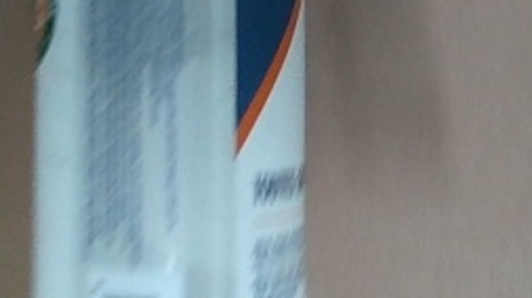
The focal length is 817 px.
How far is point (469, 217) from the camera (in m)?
0.263
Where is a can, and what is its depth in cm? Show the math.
Pixel: (169, 53)
Opposite edges: (38, 54), (304, 54)
Span in pixels = 304 − 38 = 266 px
Physical span ≈ 5.8 cm
Depth = focal length × physical span / span in pixels = 817 × 5.8 / 266 = 17.8 cm
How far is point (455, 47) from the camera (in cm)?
26.7
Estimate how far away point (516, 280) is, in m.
0.260
